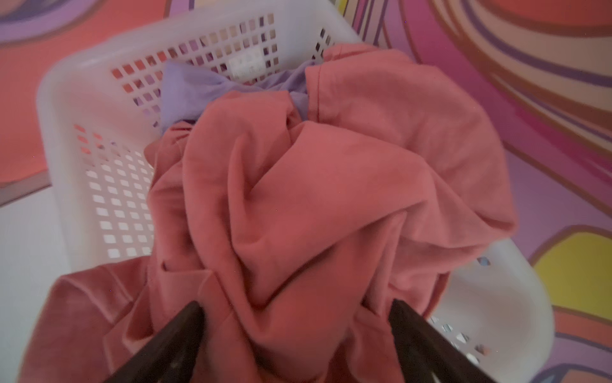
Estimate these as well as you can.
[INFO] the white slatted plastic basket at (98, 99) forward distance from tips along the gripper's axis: 14.8 cm
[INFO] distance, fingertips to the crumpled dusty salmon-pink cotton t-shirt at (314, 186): 5.8 cm
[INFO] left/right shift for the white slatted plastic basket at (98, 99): 17.4 cm left
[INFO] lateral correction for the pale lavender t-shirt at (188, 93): left
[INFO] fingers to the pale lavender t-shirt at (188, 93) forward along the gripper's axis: 17.3 cm
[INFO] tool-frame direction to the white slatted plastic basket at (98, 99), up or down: up
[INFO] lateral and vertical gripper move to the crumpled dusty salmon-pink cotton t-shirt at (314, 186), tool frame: 1.2 cm right / 3.7 cm up
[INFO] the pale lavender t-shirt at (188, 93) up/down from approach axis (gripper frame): 7.2 cm up
